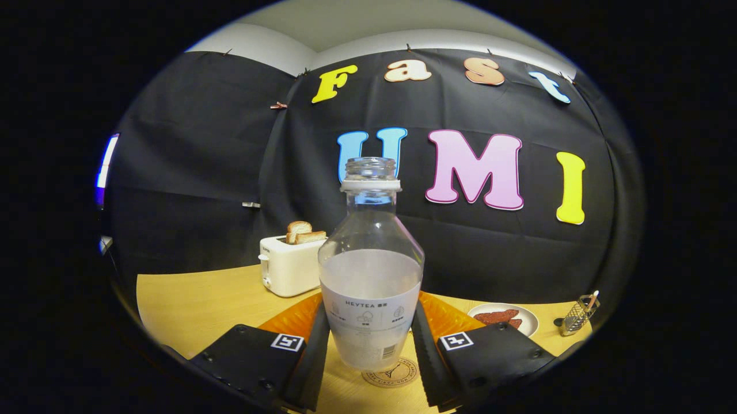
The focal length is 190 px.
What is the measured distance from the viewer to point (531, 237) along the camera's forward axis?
445 mm

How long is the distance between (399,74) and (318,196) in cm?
78.0

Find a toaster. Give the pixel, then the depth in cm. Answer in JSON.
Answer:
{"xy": [288, 264], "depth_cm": 39.8}

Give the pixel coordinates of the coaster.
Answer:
(397, 375)

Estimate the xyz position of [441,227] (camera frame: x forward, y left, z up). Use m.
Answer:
(0.580, -0.218, -0.050)

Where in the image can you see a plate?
(527, 323)

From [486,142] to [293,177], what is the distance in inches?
34.74

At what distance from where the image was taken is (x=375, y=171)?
0.312ft

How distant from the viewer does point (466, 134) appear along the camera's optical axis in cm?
53.9

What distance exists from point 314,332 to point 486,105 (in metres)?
0.821

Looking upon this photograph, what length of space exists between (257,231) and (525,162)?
4.345 ft

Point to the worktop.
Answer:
[196, 305]

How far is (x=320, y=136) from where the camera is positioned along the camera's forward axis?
0.816m

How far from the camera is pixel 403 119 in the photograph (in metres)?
0.636

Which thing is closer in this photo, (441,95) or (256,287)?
(256,287)

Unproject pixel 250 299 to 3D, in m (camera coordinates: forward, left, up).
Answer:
(0.369, 0.326, -0.256)

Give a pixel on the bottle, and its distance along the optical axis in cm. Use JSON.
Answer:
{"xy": [370, 282], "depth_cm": 8.6}

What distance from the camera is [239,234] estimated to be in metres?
0.876

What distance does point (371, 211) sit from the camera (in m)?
0.099

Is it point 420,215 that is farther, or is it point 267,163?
point 267,163

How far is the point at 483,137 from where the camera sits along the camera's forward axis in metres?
0.513
